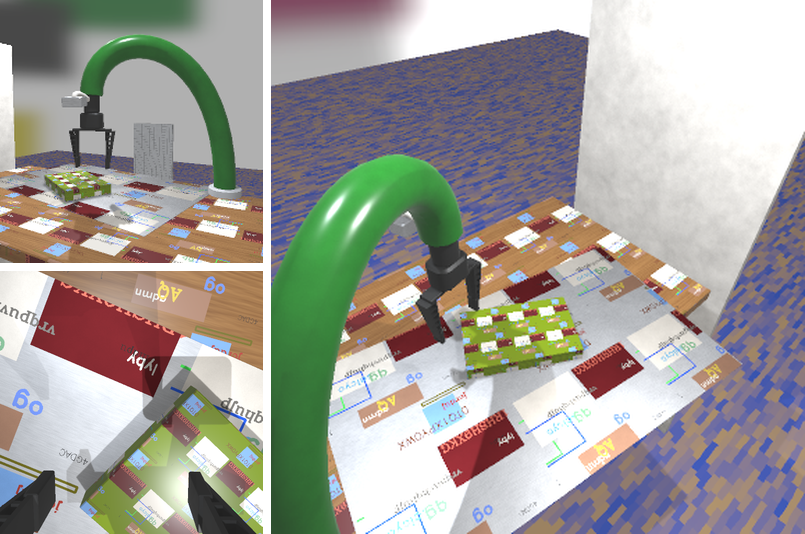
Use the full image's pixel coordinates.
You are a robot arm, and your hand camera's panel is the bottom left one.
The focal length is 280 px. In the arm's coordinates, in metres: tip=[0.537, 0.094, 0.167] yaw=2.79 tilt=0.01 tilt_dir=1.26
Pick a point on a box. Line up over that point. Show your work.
Box: at (223, 461)
Spot straight below the gripper: (127, 443)
Error right in the picture ≈ 0.078 m
Error up in the picture ≈ -0.006 m
Picture right, in the arm's axes = (cos(yaw), sin(yaw)) = (cos(2.79), sin(2.79)) = (-0.939, 0.344)
Picture up, in the arm's axes = (-sin(yaw), cos(yaw)) = (-0.344, -0.939)
Move = error right · picture right + error up · picture up = 0.078 · (-0.939, 0.344) + (-0.006) · (-0.344, -0.939) = (-0.071, 0.032) m
Goal = tip + move = (0.537, 0.094) + (-0.071, 0.032) = (0.466, 0.126) m
Length of the move = √((-0.071)² + 0.032²) = 0.078 m
Lined up already (within 0.02 m)? 0.078 ≥ 0.02, so no
